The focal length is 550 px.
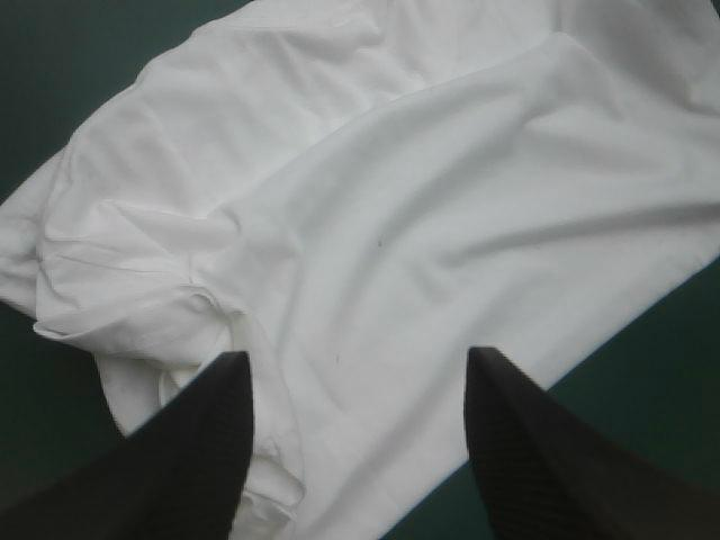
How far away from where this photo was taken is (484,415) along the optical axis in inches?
4.11

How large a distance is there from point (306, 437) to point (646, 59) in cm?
37.3

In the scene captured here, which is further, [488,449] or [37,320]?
[37,320]

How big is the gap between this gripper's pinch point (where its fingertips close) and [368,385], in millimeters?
229

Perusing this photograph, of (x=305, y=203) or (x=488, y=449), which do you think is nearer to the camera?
(x=488, y=449)

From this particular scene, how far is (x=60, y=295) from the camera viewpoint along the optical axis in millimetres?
302

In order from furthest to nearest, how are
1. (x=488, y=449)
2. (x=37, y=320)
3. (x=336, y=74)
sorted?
(x=336, y=74), (x=37, y=320), (x=488, y=449)

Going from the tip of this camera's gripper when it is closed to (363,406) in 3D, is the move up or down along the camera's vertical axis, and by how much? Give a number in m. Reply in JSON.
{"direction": "down", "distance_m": 0.068}

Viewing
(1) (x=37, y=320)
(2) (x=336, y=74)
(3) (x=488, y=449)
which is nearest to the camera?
(3) (x=488, y=449)

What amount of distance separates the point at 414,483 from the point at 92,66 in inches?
12.67

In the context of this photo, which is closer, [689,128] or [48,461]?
[48,461]

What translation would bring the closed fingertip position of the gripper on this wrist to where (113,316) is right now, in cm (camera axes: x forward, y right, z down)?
(16.6, -12.5, 0.6)

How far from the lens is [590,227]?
1.286ft

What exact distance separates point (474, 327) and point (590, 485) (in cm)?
29.8

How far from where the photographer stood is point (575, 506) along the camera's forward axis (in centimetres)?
6.5

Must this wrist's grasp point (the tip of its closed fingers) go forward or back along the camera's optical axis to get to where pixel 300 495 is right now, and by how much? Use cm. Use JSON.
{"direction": "forward", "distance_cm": 18.0}

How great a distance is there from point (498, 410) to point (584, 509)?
0.105 feet

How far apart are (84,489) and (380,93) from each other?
1.125 feet

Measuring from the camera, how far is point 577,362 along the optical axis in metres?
0.370

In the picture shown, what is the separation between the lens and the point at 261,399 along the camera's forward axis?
1.013 feet

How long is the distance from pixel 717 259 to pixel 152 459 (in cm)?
43.9

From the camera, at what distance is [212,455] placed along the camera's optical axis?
0.298ft

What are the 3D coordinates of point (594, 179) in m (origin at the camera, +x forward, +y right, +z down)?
(0.401, 0.171, -0.045)

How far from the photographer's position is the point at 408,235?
36.5cm

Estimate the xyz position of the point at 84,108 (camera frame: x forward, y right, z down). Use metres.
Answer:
(0.343, -0.165, -0.082)

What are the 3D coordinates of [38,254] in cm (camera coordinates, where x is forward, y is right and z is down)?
(31.7, -17.9, 0.7)

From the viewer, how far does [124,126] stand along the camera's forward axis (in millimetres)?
345
